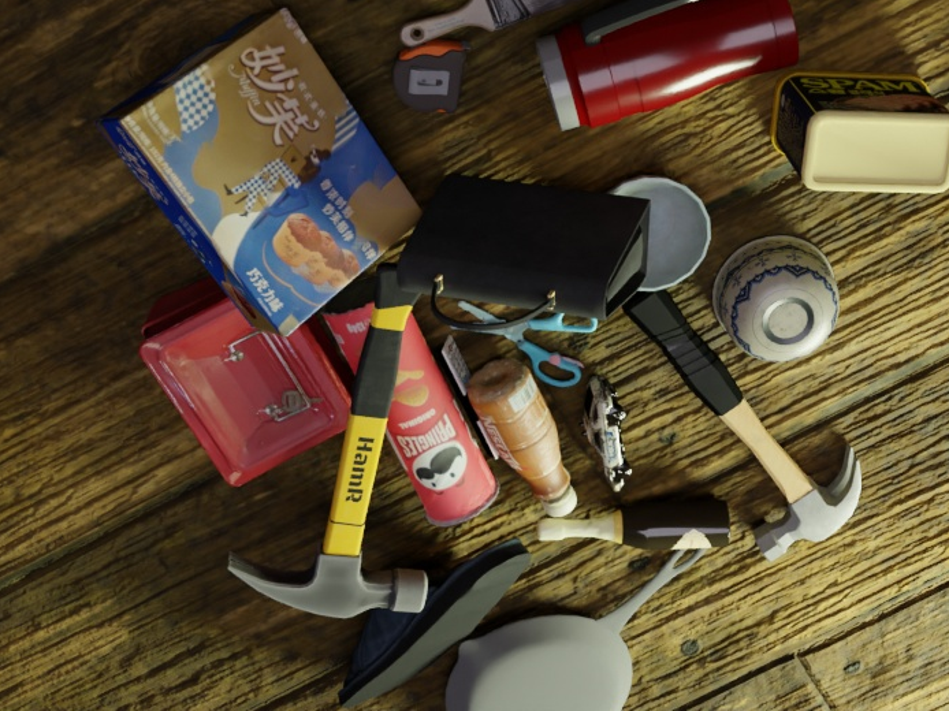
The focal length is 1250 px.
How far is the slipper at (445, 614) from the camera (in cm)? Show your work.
Edge pixels: (349, 669), (530, 562)
Actual size across the view: about 20.0 cm
Size in the image = sqrt((530 - 349)^2 + (669 - 562)^2) = 210 px
Distance = focal length * actual size / size in the image = 1250 * 20.0 / 210 = 119.0 cm
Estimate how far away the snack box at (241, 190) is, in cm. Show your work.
Edge pixels: (187, 60), (340, 292)
Actual size across the view: about 21.6 cm
Size in the image = sqrt((340 - 187)^2 + (292 - 60)^2) = 278 px
Distance = focal length * actual size / size in the image = 1250 * 21.6 / 278 = 97.1 cm
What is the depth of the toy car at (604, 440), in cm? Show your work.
Edge pixels: (603, 376), (613, 492)
Actual size across the view: about 10.7 cm
Size in the image = sqrt((613 - 603)^2 + (492 - 376)^2) = 116 px
Distance = focal length * actual size / size in the image = 1250 * 10.7 / 116 = 115.3 cm
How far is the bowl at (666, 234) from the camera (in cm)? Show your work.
Edge pixels: (641, 177), (671, 287)
Actual size across the view: about 9.9 cm
Size in the image = sqrt((671 - 641)^2 + (287 - 177)^2) = 114 px
Distance = focal length * actual size / size in the image = 1250 * 9.9 / 114 = 108.6 cm
